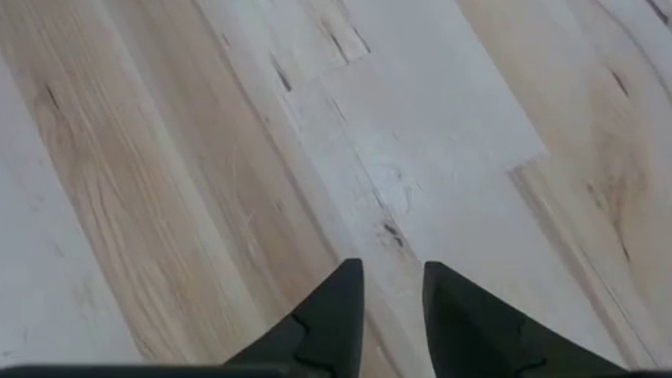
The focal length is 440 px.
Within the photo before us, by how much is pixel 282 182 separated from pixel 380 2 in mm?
88

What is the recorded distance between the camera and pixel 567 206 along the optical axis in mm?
174

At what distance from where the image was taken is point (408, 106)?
181 millimetres

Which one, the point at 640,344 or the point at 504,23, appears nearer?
the point at 640,344

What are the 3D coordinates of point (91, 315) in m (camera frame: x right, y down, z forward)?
(-0.088, 0.046, 0.161)

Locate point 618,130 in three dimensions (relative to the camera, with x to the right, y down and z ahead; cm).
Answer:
(11.8, -2.4, 18.1)

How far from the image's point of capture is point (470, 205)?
0.567 ft

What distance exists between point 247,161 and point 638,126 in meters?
0.163

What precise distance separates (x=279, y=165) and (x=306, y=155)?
1.1 cm

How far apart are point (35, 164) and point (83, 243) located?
0.036 m

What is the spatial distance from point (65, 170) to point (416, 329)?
5.74 inches

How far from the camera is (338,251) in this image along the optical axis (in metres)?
0.168

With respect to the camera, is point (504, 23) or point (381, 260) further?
point (504, 23)

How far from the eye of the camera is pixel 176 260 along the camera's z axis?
16.6 centimetres

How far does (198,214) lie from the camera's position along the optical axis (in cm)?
16.9

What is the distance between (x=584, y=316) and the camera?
16.5cm

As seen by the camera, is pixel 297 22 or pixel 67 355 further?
pixel 297 22

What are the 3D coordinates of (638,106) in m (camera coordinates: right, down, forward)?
(0.129, -0.035, 0.183)

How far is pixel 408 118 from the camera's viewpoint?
0.180 meters

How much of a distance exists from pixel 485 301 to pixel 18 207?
0.171 m

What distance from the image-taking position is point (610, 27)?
0.626 ft
